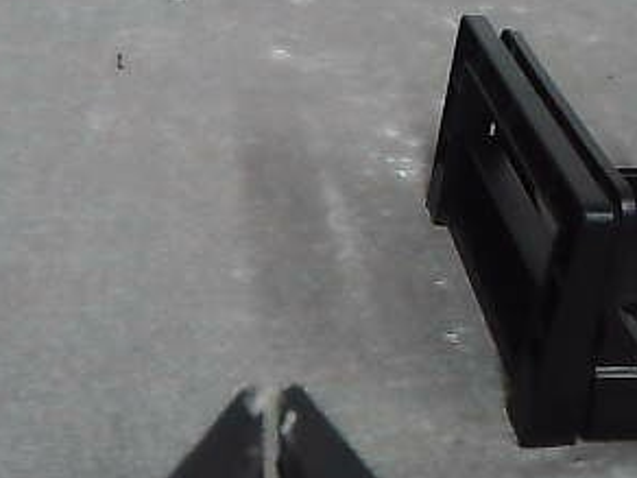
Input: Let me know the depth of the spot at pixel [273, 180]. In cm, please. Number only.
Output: 38.4
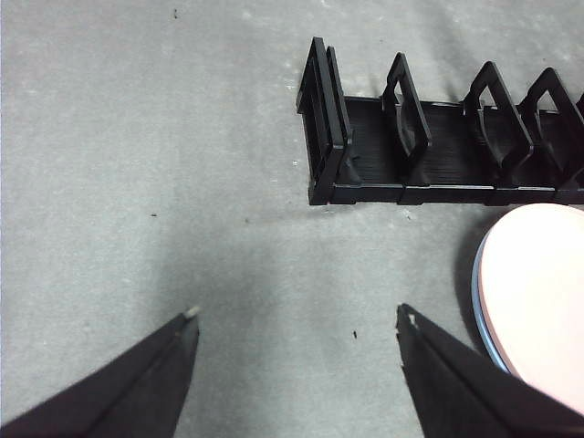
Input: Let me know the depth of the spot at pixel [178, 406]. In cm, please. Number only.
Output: 10.7
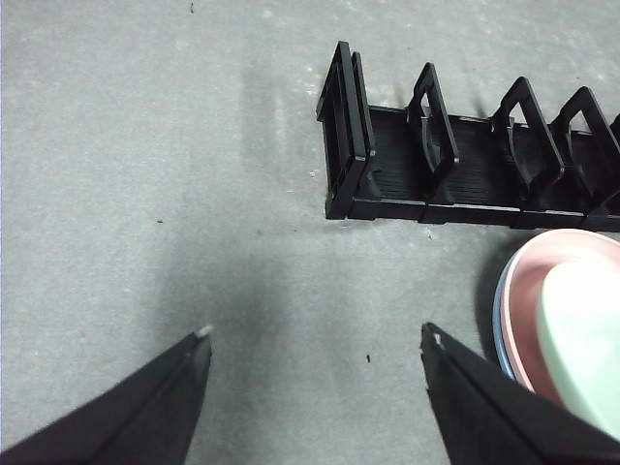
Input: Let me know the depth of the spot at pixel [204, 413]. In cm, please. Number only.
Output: 27.0
